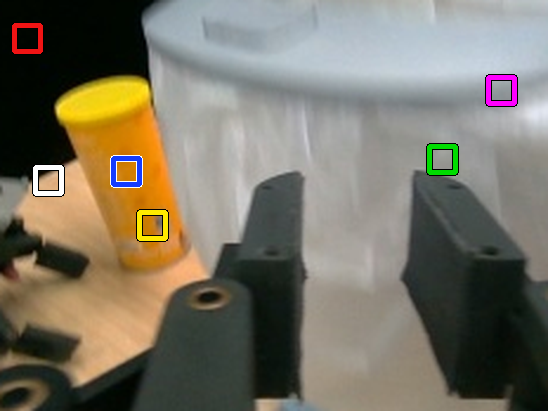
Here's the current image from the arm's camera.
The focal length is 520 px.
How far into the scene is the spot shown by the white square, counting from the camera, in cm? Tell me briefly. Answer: About 63.2 cm.
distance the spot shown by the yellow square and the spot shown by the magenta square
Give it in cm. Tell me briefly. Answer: My estimate is 36.3 cm.
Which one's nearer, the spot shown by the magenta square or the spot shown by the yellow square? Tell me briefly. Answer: The spot shown by the magenta square is the nearer one.
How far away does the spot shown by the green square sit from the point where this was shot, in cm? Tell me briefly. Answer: Roughly 11.4 cm from the viewpoint.
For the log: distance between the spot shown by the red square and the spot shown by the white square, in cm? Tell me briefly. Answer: Best guess: 58.9 cm.
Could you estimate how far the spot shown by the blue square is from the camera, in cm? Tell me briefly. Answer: 40.3 cm from the camera.
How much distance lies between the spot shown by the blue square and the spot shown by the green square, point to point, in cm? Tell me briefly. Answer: About 32.7 cm.
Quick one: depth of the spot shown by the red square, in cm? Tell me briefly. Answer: 107.4 cm, roughly.
